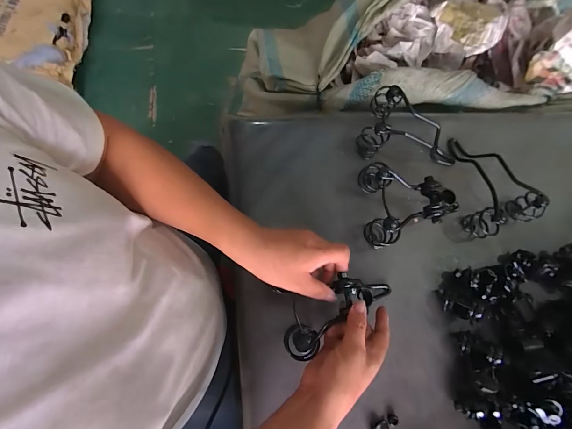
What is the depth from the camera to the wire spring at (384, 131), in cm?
50.8
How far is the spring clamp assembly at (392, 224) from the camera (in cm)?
47.4
